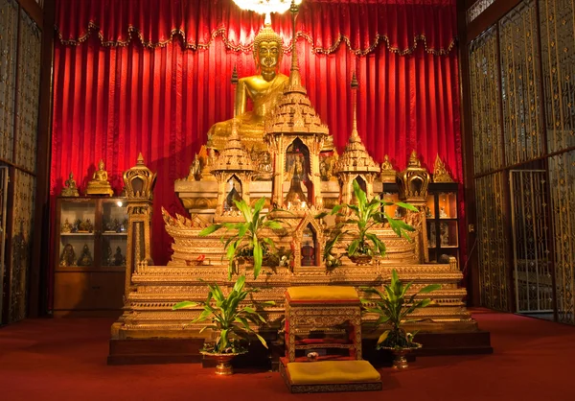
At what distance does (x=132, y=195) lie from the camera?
583 cm

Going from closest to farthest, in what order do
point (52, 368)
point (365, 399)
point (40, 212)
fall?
point (365, 399), point (52, 368), point (40, 212)

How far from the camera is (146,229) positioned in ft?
19.0

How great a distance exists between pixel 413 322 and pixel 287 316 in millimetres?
1167

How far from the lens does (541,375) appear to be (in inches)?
142

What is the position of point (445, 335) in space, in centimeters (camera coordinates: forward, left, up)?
(429, -123, -105)

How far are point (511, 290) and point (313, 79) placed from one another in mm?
4042

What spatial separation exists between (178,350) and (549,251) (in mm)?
4547

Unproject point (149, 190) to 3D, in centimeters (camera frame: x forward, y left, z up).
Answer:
(584, 148, 11)

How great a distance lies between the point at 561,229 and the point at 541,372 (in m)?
2.83

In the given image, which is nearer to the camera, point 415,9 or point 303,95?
point 303,95

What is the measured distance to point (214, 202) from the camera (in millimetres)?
6266

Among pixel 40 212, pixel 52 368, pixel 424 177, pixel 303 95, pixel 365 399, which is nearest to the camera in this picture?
pixel 365 399

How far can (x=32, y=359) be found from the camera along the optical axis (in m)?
4.25

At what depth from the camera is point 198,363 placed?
405cm

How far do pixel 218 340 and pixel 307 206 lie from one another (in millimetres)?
1686

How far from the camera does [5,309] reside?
6.37 metres

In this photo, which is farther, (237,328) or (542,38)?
(542,38)

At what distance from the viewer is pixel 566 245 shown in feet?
19.6

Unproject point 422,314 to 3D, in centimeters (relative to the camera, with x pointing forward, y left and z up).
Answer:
(446, -110, -93)

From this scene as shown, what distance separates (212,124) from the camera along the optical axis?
26.1 feet

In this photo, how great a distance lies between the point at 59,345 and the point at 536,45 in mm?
6084

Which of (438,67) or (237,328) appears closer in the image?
(237,328)
